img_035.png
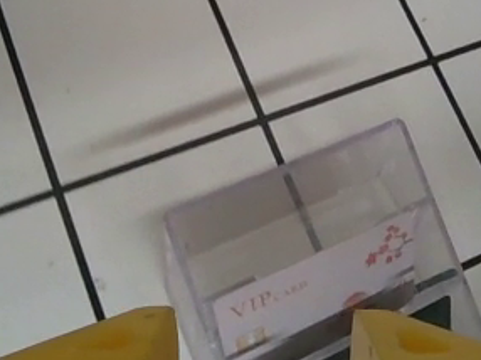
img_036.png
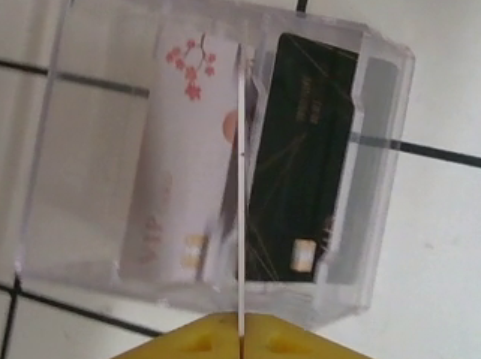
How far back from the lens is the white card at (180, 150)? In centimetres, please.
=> Maybe 20 cm.
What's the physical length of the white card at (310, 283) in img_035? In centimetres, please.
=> Looks like 9 cm.
